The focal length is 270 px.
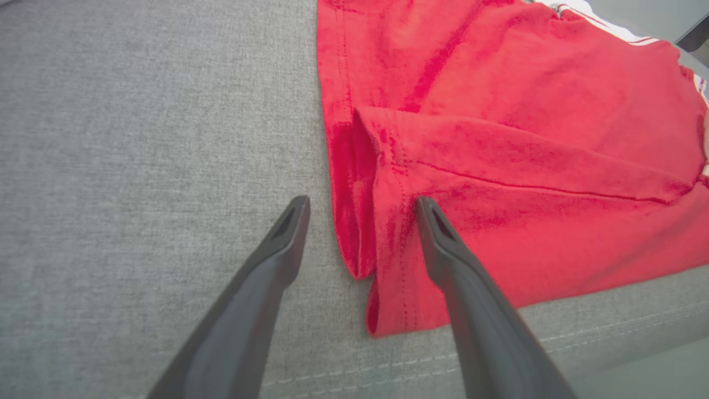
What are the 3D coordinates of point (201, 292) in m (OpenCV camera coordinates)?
(-0.055, 0.037, 0.097)

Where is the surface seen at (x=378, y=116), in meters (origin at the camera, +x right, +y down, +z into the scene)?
(0.011, -0.034, 0.125)

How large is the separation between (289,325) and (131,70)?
136mm

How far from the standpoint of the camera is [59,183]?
0.316 ft

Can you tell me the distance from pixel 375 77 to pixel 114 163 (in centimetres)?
13.2

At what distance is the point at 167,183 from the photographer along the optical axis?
106mm

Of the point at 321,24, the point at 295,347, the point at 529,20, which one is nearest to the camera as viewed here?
the point at 295,347

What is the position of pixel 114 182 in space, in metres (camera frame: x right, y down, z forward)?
(-0.092, -0.003, 0.102)

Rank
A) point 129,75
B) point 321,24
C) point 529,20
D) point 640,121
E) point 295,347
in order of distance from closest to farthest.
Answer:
point 295,347, point 129,75, point 321,24, point 640,121, point 529,20

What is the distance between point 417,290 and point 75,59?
0.616ft

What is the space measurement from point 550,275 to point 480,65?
134 millimetres

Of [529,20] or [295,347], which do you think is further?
[529,20]

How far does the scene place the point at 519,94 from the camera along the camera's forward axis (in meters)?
0.172

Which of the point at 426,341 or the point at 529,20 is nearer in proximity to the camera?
the point at 426,341

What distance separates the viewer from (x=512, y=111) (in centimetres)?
16.6

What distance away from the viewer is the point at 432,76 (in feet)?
0.540

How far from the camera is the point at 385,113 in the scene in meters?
0.128

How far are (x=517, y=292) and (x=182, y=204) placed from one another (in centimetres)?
15.2

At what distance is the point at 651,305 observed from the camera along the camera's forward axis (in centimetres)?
14.4

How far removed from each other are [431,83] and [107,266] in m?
0.177

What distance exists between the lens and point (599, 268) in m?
0.141

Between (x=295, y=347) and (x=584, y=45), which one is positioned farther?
(x=584, y=45)

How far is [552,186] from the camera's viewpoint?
14.7 cm
